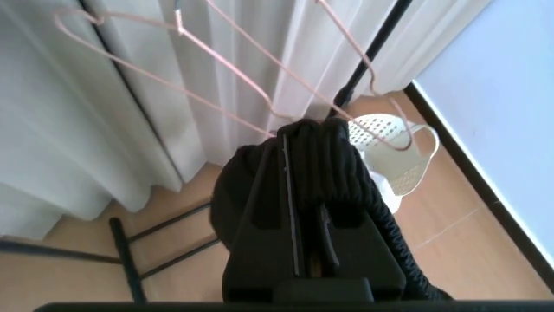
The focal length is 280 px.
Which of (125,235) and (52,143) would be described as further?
(125,235)

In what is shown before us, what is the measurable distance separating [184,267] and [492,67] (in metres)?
1.62

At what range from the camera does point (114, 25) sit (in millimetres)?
519

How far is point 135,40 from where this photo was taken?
0.58 metres

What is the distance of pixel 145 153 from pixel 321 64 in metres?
0.71

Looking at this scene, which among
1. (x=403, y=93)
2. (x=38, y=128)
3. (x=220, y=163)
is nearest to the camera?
(x=38, y=128)

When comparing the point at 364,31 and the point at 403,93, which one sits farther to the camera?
the point at 403,93

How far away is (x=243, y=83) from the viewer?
971 mm

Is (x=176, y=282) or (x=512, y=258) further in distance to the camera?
(x=512, y=258)

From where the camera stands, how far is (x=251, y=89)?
3.294ft

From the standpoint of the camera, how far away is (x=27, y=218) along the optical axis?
1045 millimetres

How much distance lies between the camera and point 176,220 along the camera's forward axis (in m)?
1.30

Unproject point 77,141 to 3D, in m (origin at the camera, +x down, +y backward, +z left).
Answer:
(-0.039, -0.769, 0.542)

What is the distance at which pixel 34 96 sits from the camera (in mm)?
591

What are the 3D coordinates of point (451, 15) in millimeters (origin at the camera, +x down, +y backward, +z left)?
(-570, -1145, -708)

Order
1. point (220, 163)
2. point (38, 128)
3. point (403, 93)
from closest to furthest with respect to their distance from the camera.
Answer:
1. point (38, 128)
2. point (220, 163)
3. point (403, 93)

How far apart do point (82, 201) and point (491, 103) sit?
1833 mm

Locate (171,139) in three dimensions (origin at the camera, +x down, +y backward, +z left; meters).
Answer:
(-0.055, -0.969, 0.355)

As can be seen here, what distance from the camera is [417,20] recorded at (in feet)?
3.54

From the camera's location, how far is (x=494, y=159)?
1.42 meters

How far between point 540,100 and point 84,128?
1.65 metres

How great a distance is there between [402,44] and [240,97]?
0.74 metres

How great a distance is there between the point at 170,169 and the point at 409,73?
4.327 feet
